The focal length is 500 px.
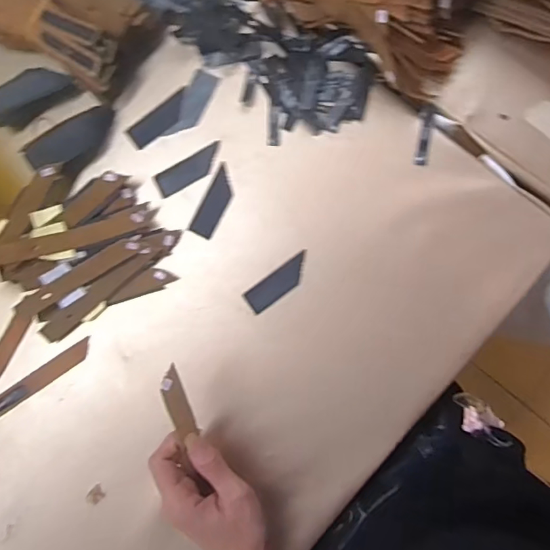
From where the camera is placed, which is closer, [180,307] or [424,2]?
[424,2]

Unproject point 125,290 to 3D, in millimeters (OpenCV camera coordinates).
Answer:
(-130, 13, 437)

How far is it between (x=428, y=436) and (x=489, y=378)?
0.776m

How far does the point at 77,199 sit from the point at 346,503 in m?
0.345

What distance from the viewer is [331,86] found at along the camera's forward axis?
433 mm

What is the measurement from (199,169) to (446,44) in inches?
9.05

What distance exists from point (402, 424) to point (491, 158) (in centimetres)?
23.8

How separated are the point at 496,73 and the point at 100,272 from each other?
37.6cm

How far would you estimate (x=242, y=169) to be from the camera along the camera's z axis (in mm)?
441

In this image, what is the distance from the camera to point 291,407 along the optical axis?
1.414 ft

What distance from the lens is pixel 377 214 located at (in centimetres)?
43.0

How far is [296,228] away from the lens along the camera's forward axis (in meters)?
0.436

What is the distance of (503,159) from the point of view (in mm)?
429

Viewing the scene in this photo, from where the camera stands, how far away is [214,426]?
429 millimetres

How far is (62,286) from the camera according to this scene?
430 millimetres

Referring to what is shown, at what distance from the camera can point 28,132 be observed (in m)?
0.454

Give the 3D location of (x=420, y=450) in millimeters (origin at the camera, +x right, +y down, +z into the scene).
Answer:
(133, 161, 458)

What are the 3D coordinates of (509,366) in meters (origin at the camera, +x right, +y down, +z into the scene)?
(0.531, 0.207, 1.134)

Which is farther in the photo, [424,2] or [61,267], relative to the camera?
[61,267]

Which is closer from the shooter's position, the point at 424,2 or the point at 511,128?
the point at 424,2

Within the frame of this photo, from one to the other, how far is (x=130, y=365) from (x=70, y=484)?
11.5cm
